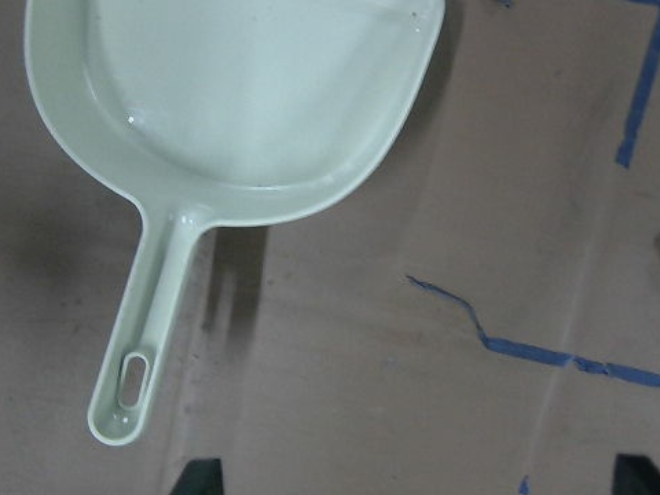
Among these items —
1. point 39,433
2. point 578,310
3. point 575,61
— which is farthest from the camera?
point 39,433

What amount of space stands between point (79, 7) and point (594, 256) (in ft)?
1.191

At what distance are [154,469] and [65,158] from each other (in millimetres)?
221

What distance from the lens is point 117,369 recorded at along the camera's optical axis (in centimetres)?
35.8

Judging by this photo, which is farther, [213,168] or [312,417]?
[312,417]

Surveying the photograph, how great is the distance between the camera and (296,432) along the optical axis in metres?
0.448

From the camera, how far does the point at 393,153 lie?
16.21 inches

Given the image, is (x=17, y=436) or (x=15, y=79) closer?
(x=15, y=79)

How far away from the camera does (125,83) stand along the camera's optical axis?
0.410 meters

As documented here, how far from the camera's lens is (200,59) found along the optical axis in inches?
15.97

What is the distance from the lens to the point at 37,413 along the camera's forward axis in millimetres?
454

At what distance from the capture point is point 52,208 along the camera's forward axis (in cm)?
43.0

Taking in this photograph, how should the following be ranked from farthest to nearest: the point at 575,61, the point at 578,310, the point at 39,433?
1. the point at 39,433
2. the point at 578,310
3. the point at 575,61

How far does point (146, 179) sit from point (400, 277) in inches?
6.77

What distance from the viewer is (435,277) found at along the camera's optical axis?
0.424 m

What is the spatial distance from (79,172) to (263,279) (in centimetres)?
13.7

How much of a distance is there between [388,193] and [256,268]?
0.101 metres

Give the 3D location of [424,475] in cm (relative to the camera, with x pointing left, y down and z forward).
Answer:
(-6.6, 16.0, 44.8)

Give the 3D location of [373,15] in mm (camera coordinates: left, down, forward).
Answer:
(-27, -143, 394)

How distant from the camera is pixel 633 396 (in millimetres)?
432

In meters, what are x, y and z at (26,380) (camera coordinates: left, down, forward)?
(0.207, 0.091, 0.451)

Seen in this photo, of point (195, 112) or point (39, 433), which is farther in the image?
point (39, 433)

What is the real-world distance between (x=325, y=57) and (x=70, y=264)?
8.51 inches
